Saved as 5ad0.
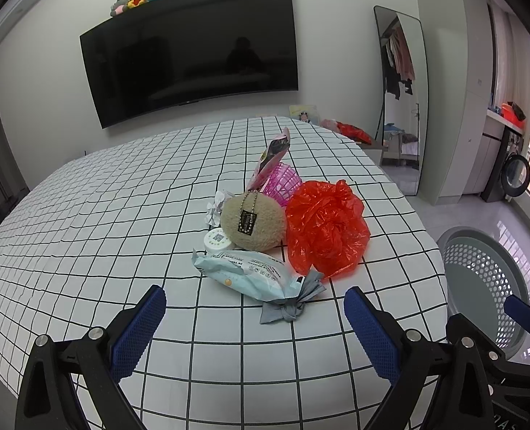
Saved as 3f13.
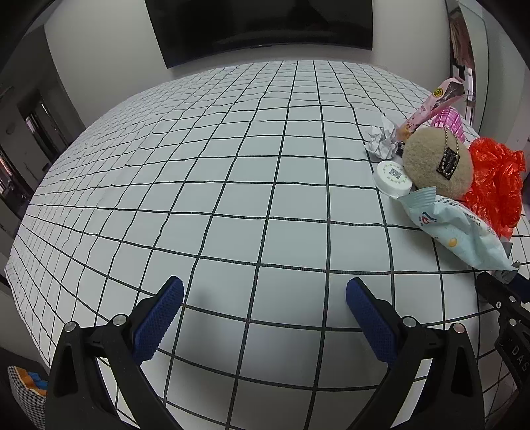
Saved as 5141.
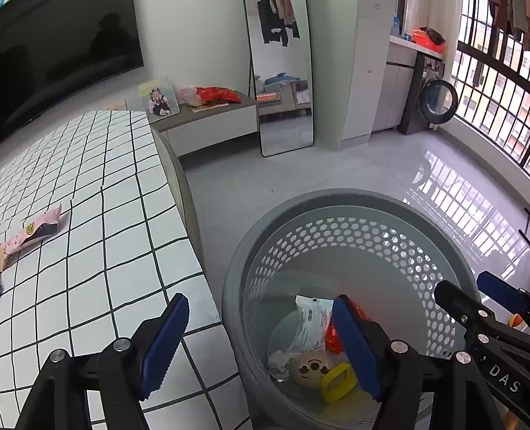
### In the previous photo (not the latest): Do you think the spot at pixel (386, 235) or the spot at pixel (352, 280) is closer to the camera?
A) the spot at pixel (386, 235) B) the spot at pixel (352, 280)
B

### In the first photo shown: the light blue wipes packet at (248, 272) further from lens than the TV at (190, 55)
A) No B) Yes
A

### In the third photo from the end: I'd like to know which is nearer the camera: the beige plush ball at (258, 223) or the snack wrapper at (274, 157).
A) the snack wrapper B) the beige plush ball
B

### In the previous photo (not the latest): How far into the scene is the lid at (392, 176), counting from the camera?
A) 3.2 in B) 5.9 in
B

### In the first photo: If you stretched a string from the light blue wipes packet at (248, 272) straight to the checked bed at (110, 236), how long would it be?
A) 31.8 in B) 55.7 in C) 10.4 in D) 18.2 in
C

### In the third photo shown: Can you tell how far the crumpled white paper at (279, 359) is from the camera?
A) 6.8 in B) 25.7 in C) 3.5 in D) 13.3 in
D

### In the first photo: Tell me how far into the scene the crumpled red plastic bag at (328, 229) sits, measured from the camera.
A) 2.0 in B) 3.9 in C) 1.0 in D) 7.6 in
D

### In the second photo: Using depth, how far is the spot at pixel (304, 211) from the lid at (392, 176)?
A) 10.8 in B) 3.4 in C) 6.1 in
B

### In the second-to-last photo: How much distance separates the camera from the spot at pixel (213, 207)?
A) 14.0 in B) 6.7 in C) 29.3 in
B

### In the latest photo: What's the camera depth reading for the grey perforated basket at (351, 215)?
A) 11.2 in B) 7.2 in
A

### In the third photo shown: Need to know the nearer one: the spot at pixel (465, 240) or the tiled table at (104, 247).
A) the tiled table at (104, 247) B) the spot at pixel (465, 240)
A

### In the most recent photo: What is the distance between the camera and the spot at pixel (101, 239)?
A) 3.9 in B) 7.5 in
B

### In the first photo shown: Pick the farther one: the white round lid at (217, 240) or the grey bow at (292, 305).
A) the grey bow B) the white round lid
B

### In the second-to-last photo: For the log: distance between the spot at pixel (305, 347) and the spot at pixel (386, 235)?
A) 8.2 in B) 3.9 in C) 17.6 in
B

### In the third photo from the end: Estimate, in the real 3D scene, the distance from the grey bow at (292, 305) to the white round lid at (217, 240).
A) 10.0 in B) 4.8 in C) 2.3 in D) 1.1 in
B

